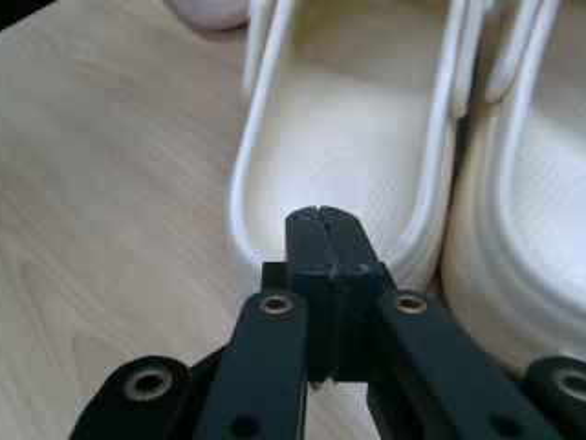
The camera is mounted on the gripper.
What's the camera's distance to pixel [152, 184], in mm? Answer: 226mm
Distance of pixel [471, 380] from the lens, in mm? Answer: 54mm
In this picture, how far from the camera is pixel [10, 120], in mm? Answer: 280mm
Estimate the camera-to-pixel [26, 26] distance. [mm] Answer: 357mm
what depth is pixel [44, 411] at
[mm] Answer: 163mm
